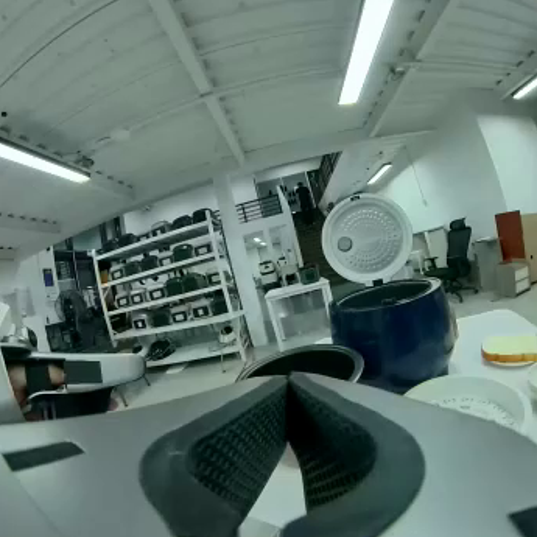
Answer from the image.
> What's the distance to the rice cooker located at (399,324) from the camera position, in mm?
Looks like 412 millimeters.
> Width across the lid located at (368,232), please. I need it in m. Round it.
Somewhere near 0.27 meters.
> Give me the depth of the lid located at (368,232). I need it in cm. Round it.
Close to 70 centimeters.
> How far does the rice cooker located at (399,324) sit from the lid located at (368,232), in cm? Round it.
I'd say 35 centimeters.
